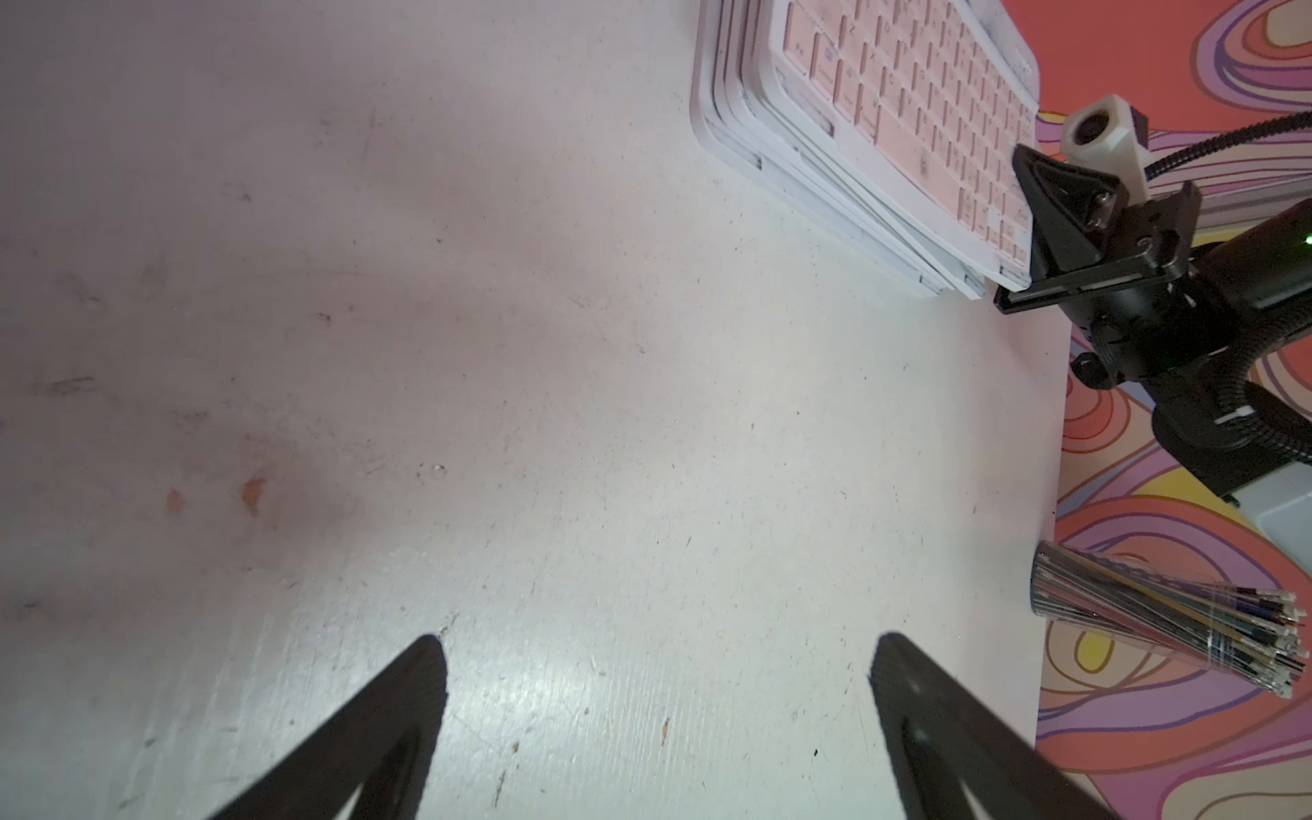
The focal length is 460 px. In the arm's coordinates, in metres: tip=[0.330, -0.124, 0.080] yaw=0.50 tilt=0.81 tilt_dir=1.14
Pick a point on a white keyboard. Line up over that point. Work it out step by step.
White keyboard: pixel (868, 104)
Where the gripper would land: (524, 570)
Offset right in the picture ≈ 0.145 m
Offset up in the picture ≈ 0.173 m
Picture right, in the arm's axes = (cos(yaw), sin(yaw)) = (cos(0.50), sin(0.50)) = (0.878, 0.479)
Picture up, in the arm's axes = (-sin(yaw), cos(yaw)) = (-0.479, 0.878)
Move = offset right · picture right + offset up · picture up = 0.145 · (0.878, 0.479) + 0.173 · (-0.479, 0.878) = (0.044, 0.221) m
New position = tip + move = (0.330, -0.124) + (0.044, 0.221) = (0.374, 0.097) m
Distance to move = √(0.044² + 0.221²) = 0.225 m
Lined up before the move (within 0.02 m)? 0.225 ≥ 0.02, so no
